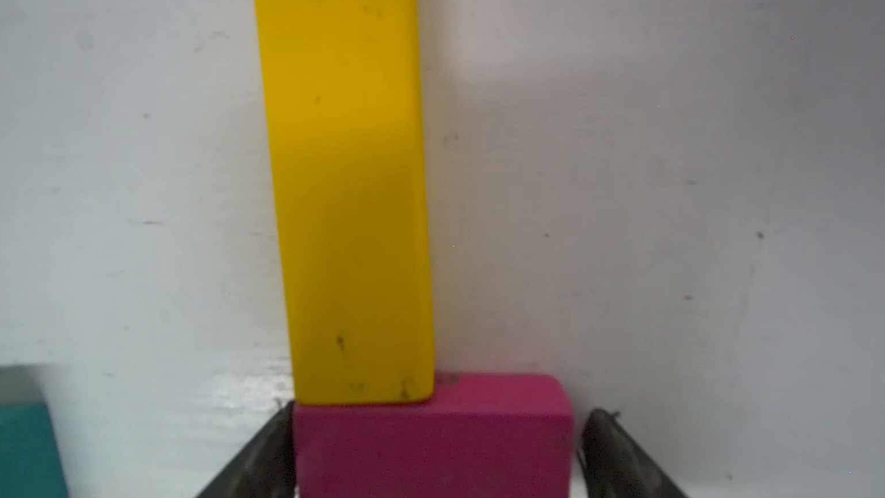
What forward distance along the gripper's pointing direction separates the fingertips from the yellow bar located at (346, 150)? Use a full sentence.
In the pointing direction, the distance still to close between the jaws and the yellow bar located at (346, 150) is 12 mm.
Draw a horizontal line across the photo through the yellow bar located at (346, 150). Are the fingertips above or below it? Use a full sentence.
The fingertips appear below the yellow bar located at (346, 150) in the photo.
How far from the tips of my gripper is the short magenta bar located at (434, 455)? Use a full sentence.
The Euclidean distance from the gripper fingertips to the short magenta bar located at (434, 455) is 10 mm.
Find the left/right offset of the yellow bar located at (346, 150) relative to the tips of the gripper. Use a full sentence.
To line the gripper up with the yellow bar located at (346, 150), it needs to move 22 mm left.
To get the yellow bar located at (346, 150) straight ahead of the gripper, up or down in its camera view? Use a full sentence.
In the gripper's camera frame, the direction toward the yellow bar located at (346, 150) is up.
